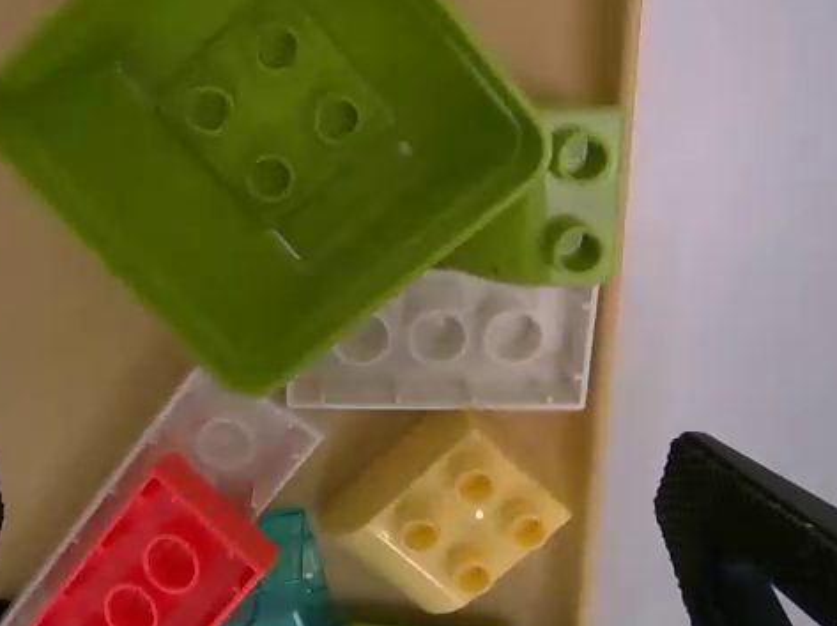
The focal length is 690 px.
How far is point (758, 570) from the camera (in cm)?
7.5
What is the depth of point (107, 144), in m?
0.112
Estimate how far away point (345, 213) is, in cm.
12.3
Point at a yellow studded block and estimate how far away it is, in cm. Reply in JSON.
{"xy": [441, 515], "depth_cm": 14.4}
